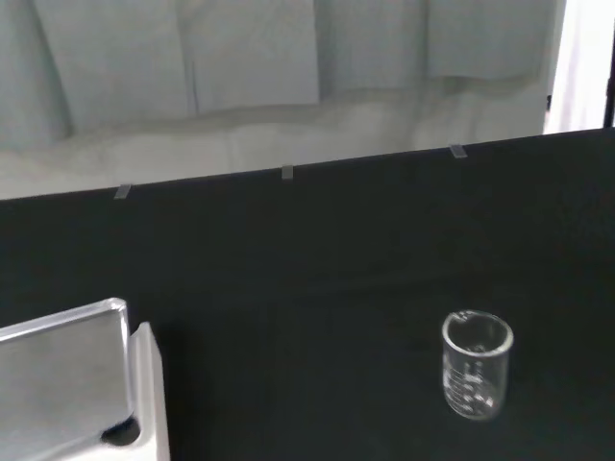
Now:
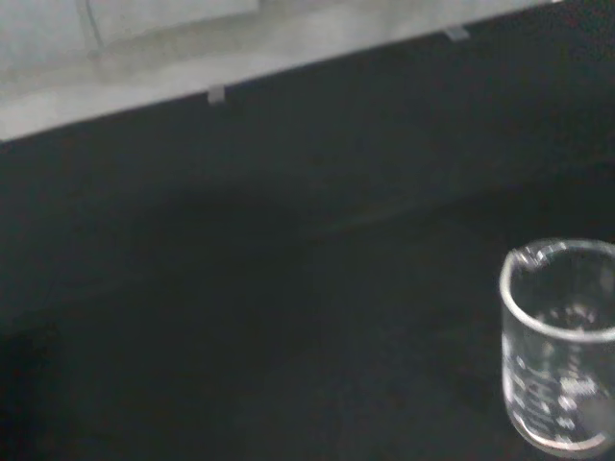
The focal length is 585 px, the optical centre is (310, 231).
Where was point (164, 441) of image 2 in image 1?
[264, 386]
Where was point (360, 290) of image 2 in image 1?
[375, 320]
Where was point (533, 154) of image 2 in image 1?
[489, 251]
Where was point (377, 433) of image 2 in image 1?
[376, 394]
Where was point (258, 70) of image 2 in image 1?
[310, 144]
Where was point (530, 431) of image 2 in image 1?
[452, 400]
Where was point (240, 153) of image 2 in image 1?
[304, 220]
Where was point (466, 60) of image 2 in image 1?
[461, 175]
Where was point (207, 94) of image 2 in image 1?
[281, 172]
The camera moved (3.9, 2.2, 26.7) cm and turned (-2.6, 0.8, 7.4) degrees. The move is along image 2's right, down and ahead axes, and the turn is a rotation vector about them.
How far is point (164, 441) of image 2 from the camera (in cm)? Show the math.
Same point in image 1: (264, 386)
Lens distortion: small
With the camera's turn undone = (264, 386) rotated by (2.6, -0.8, -7.4) degrees = (275, 363)
Parallax in x = 275 - 164 = 111 px
Pixels from centre = 275 - 310 = -35 px
Depth = (focal length * move right - pixels from centre * move ahead) / parallax = (585 * 3.9 - (-35) * 26.7) / 111 = (2281.5 - (-934.5)) / 111 = 3216 / 111 = 29.0 cm
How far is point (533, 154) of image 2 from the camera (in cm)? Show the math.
Same point in image 1: (489, 251)
Lens distortion: small
With the camera's turn undone = (489, 251) rotated by (2.6, -0.8, -7.4) degrees = (480, 202)
Parallax in x = 480 - 533 = -53 px
Pixels from centre = 480 - 310 = 170 px
Depth = (focal length * move right - pixels from centre * move ahead) / parallax = (585 * 3.9 - 170 * 26.7) / (-53) = (2281.5 - 4539) / (-53) = -2257.5 / (-53) = 42.6 cm
